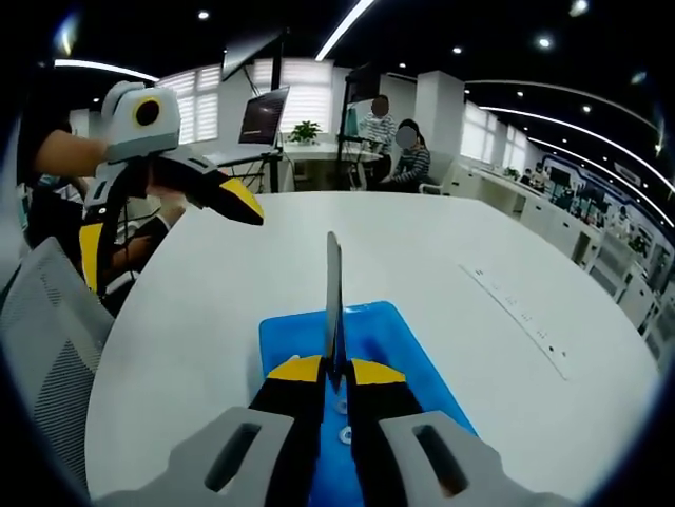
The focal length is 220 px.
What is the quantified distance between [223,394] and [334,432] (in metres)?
0.104

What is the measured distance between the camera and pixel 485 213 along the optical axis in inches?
28.36

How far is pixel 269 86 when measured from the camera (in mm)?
3052

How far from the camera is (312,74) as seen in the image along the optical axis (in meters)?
3.154

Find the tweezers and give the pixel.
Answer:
(333, 286)

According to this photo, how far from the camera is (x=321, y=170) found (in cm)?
280.4

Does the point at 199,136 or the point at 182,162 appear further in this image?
the point at 199,136

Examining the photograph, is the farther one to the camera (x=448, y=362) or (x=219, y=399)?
(x=448, y=362)

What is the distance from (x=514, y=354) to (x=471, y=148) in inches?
220.69

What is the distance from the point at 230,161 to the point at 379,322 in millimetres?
647

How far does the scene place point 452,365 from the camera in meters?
0.197

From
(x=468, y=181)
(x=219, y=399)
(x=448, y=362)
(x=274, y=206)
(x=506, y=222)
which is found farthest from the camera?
(x=468, y=181)

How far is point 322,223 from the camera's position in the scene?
0.479 metres

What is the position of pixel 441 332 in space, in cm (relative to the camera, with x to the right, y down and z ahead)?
(12.4, 9.1, 24.0)

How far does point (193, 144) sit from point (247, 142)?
3.866 metres

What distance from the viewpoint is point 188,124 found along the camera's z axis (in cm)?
299.3

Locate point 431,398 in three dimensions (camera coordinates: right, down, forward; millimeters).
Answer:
(71, 108, 135)

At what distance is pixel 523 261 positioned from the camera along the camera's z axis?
416 millimetres

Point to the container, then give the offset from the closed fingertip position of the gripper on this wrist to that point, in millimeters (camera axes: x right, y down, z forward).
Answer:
[291, 337], offset (-46, 8, 58)
